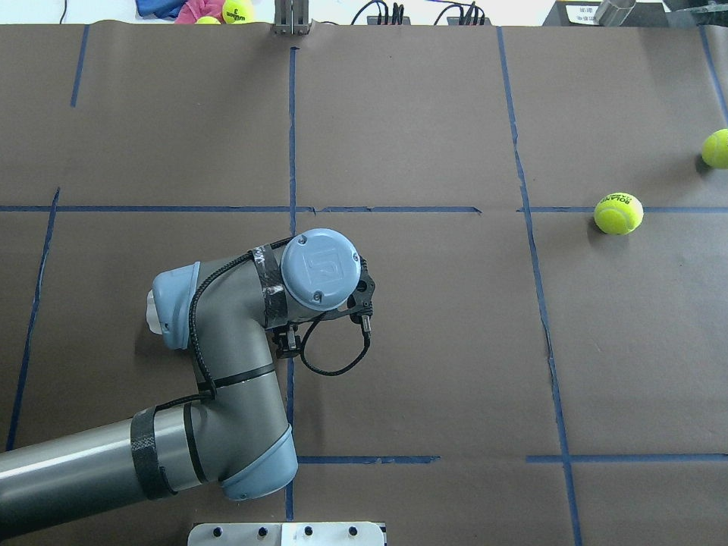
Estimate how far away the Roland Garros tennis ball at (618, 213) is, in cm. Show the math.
Edges: (618, 192), (618, 234)
Physical size ≈ 6.6 cm
Size in pixels = 234 - 192 = 42 px
Focal length ≈ 530 px
Depth = focal length × physical size / size in pixels = 530 × 6.6 / 42 = 83.3 cm
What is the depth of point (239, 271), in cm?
49.3
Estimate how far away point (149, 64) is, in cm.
100.3
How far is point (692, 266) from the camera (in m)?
0.860
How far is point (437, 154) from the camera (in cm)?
93.8
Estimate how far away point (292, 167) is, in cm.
93.0
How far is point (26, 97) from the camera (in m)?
0.976
